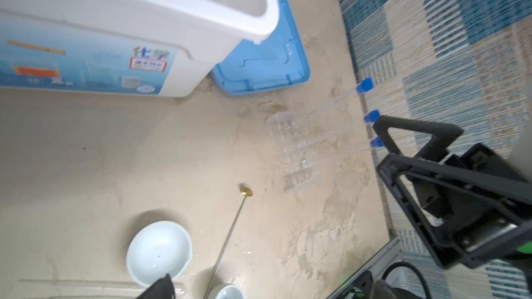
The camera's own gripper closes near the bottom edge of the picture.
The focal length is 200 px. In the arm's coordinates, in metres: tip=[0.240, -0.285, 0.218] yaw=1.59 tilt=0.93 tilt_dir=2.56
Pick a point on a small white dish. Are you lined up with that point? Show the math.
Small white dish: at (159, 255)
Where the gripper would land if lowered vertically: (168, 256)
Error right in the picture ≈ -0.011 m
Error up in the picture ≈ 0.002 m
Picture right, in the arm's axes = (cos(yaw), sin(yaw)) = (cos(1.59), sin(1.59)) = (-0.019, 1.000)
Picture up, in the arm's axes = (-sin(yaw), cos(yaw)) = (-1.000, -0.019)
Move = error right * picture right + error up * picture up = -0.011 * (-0.019, 1.000) + 0.002 * (-1.000, -0.019) = (-0.002, -0.011) m
Target = tip + move = (0.240, -0.285) + (-0.002, -0.011) = (0.238, -0.296) m
Distance to move = sqrt((-0.002)^2 + (-0.011)^2) = 0.011 m
Lined up (within 0.02 m)? 0.011 < 0.02, so yes
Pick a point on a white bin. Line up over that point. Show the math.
White bin: at (131, 47)
Where the gripper would land if lowered vertically: (168, 256)
Error right in the picture ≈ -0.071 m
Error up in the picture ≈ 0.158 m
Picture right, in the arm's axes = (cos(yaw), sin(yaw)) = (cos(1.59), sin(1.59)) = (-0.019, 1.000)
Picture up, in the arm's axes = (-sin(yaw), cos(yaw)) = (-1.000, -0.019)
Move = error right * picture right + error up * picture up = -0.071 * (-0.019, 1.000) + 0.158 * (-1.000, -0.019) = (-0.157, -0.074) m
Target = tip + move = (0.240, -0.285) + (-0.157, -0.074) = (0.083, -0.359) m
Distance to move = sqrt((-0.157)^2 + (-0.074)^2) = 0.174 m
Lined up to begin with (within 0.02 m)? 0.174 >= 0.02, so no
